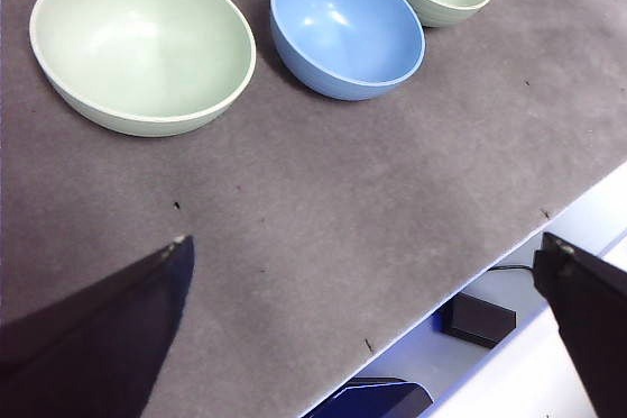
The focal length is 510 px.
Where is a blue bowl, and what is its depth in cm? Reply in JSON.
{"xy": [346, 28], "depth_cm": 48.0}
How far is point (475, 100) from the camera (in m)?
0.522
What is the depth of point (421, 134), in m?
0.468
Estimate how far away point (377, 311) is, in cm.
10.4
